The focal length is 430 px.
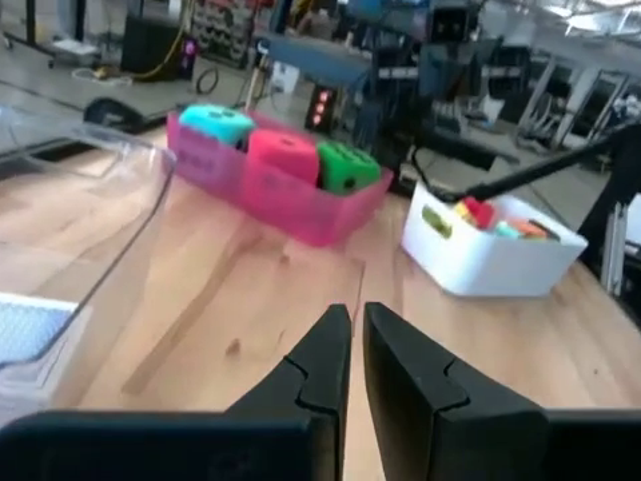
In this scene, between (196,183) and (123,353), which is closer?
(123,353)

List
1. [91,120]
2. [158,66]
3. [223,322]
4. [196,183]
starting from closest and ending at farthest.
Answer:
1. [223,322]
2. [196,183]
3. [91,120]
4. [158,66]

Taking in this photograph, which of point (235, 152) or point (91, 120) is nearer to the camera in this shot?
point (235, 152)

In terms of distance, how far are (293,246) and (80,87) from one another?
4121 millimetres

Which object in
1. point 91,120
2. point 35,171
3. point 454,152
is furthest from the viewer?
point 454,152

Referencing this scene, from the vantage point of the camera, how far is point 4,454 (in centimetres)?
3.5

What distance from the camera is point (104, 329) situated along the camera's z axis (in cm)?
26.1

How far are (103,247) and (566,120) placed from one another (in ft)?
15.540

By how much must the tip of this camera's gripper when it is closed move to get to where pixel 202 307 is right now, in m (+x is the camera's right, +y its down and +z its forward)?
(-0.102, 0.033, 0.229)

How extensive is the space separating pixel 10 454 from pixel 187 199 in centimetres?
47.7

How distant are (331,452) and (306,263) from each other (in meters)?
0.393

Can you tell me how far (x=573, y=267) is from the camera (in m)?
0.676

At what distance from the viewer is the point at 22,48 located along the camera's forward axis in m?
4.246

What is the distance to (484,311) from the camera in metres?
0.466

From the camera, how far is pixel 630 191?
67.3 centimetres

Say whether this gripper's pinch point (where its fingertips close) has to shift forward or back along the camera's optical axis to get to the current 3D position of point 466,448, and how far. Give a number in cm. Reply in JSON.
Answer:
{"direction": "back", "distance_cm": 5.9}

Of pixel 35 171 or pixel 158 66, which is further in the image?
pixel 158 66

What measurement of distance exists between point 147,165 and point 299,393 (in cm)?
29.2

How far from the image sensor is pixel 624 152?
26.23 inches

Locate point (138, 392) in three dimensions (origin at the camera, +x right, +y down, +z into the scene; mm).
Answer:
(-109, 90, 255)

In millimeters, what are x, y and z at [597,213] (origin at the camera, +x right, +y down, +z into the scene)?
(452, -45, 702)

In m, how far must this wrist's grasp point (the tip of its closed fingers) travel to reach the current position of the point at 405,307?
0.329

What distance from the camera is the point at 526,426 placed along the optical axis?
3.8 cm

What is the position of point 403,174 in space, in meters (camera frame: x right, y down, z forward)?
(0.147, -0.117, 0.766)

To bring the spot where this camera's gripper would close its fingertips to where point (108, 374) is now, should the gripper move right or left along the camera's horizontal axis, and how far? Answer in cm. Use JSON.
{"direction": "left", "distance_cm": 13.8}

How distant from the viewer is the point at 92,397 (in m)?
0.243

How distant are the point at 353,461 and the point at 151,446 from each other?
251mm
